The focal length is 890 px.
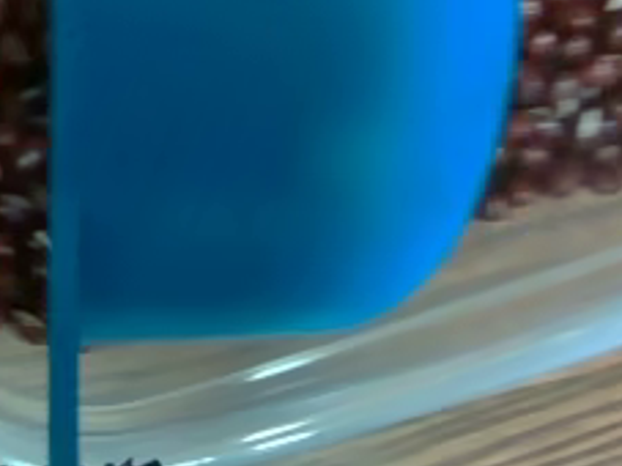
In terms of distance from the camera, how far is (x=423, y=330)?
21.7 cm

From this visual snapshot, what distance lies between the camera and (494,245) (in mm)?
215

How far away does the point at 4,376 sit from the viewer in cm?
18.9

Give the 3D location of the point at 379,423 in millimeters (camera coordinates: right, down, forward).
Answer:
(15, 45, 221)

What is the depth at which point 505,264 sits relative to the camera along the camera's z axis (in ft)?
0.712

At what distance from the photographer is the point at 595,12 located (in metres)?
0.154

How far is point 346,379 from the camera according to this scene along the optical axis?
0.708 feet

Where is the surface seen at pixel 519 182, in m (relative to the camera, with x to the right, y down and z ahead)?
(0.033, -0.009, 0.160)

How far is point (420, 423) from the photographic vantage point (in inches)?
8.82

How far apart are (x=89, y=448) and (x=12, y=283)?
0.228 feet

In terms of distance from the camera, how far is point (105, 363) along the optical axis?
0.197m

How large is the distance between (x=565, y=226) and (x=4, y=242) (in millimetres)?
129

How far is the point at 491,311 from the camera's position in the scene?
22.0 centimetres

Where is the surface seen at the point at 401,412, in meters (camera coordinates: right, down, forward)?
(0.020, 0.042, 0.222)
